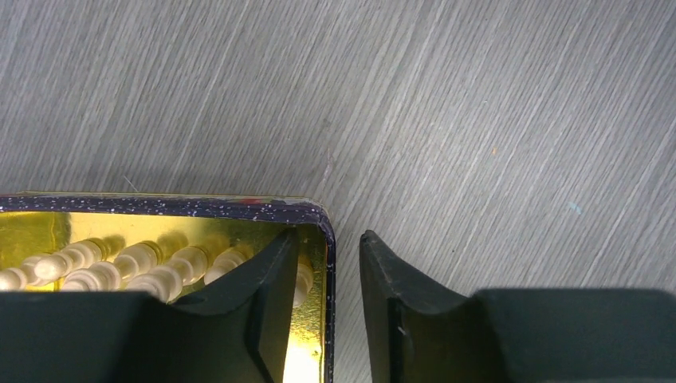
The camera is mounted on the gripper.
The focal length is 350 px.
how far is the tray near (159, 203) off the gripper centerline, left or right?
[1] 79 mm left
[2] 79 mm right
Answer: [1] 79 mm left
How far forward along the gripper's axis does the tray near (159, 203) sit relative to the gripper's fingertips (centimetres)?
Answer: 1.9 cm
